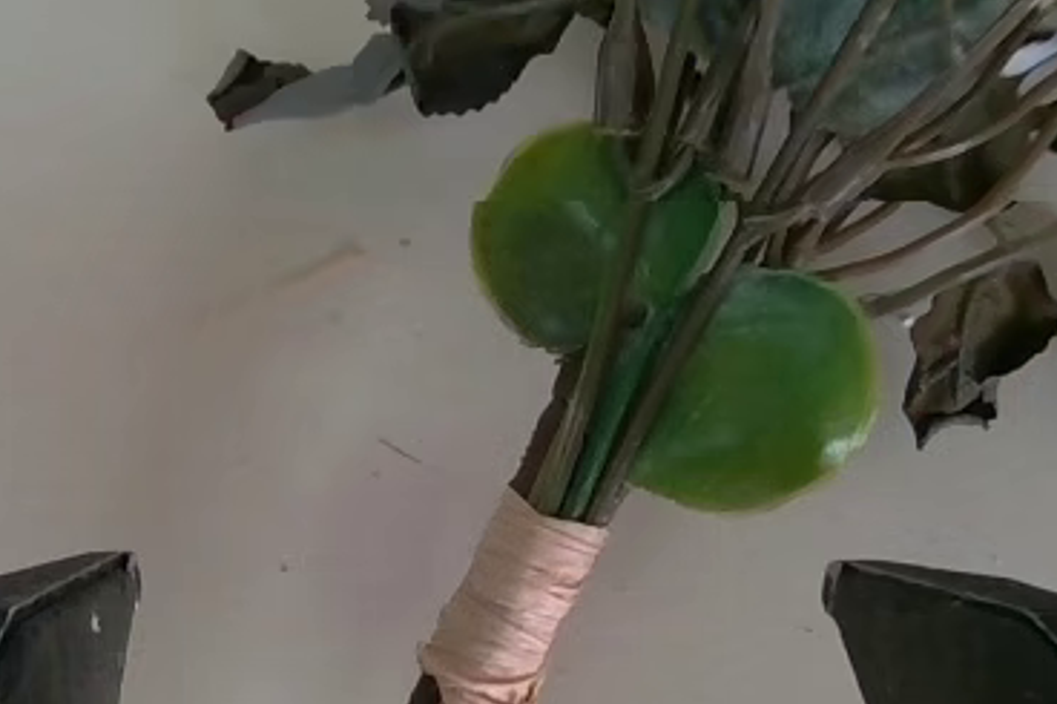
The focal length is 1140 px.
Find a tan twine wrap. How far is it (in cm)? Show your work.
Position in the image: (486, 653)
Edge pixels: (441, 616), (547, 661)
Size in the image = √((547 - 441)² + (661 - 616)²) = 115 px
True size ≈ 1.3 cm
Depth = focal length · true size / size in the image = 1140 · 1.3 / 115 = 12.9 cm
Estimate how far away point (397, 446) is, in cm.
15.3
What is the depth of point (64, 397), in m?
0.16
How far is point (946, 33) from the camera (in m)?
0.11
